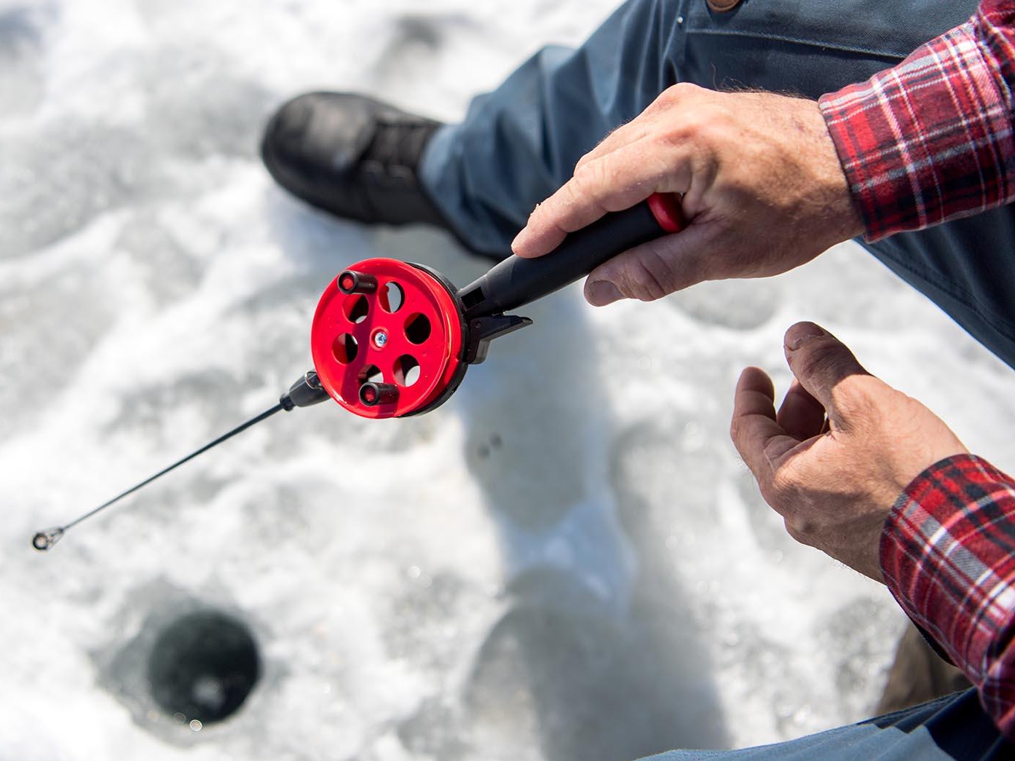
the ice fishing rod at [424, 323] est. width = 0.067m
the ice fishing rod at [424, 323] or the black boot at [353, 157] in front = the ice fishing rod
the black boot at [353, 157] grasp width = 0.090m
